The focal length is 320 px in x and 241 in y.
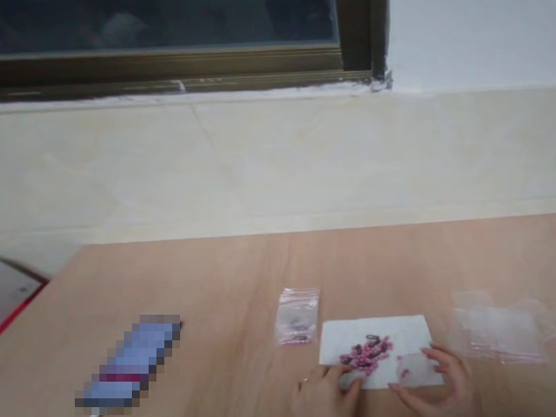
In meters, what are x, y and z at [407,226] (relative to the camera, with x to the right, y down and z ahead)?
(0.291, 0.051, 0.676)

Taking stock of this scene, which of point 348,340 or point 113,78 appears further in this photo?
point 113,78

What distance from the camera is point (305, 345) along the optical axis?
1.601 ft

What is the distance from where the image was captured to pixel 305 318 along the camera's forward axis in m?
0.528

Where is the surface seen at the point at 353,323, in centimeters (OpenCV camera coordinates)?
(12.1, 25.1, 49.2)

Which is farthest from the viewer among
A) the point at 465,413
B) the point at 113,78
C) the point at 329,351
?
the point at 113,78

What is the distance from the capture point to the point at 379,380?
39.9 centimetres

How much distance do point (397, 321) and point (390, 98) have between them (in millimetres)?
477

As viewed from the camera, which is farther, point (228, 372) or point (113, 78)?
point (113, 78)

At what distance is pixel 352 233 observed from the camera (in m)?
0.699

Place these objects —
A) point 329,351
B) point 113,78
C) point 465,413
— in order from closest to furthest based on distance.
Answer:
point 465,413, point 329,351, point 113,78

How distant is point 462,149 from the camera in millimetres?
542

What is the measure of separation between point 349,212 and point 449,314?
13.28 inches

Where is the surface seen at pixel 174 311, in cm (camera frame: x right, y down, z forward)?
(-17.7, 24.8, 62.8)

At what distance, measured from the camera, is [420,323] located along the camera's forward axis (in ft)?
1.501

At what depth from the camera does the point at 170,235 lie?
84.7cm

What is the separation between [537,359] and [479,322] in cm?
10.1

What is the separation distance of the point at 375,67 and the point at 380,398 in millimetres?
626

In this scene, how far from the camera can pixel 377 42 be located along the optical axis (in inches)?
18.24

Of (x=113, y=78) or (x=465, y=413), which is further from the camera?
(x=113, y=78)

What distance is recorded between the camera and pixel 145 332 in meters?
0.557

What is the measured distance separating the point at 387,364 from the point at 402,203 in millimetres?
405

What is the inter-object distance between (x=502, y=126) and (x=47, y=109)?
729mm
